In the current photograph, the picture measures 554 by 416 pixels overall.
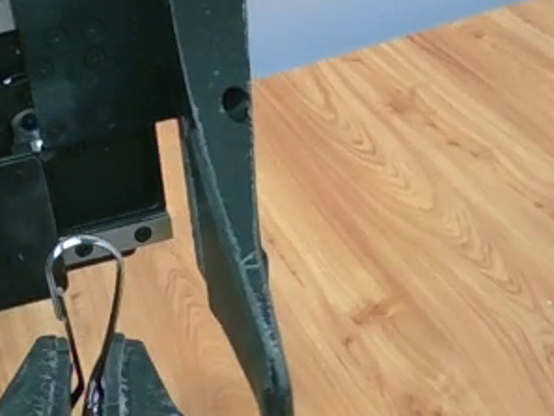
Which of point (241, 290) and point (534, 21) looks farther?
point (534, 21)

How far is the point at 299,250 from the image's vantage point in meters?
0.65

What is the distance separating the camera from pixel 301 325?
0.59 meters

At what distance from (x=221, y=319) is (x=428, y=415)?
34.0cm

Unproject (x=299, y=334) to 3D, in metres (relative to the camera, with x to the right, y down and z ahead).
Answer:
(0.013, 0.090, 0.581)

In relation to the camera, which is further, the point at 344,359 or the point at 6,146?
the point at 344,359

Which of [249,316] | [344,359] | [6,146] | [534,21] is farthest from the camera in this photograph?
[534,21]

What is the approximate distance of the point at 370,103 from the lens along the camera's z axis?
2.607ft

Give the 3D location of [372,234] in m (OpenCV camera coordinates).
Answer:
(0.069, 0.021, 0.658)

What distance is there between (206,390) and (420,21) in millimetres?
550

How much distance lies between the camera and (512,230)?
660mm

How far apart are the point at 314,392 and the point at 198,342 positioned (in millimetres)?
90

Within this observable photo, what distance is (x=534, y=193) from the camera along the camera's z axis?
692 mm

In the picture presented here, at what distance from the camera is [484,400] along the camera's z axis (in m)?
0.54

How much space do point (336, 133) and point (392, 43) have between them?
0.530 feet

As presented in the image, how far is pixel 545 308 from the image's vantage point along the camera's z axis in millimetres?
599

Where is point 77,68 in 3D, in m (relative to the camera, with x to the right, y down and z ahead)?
(-0.054, -0.038, 0.213)

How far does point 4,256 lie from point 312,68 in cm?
64.4

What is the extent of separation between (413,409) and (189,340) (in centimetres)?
15.7

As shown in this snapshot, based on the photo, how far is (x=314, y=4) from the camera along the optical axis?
2.861 ft

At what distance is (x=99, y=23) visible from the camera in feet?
0.69

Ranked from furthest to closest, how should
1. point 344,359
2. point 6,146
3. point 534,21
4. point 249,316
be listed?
point 534,21, point 344,359, point 6,146, point 249,316

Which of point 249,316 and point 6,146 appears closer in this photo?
point 249,316
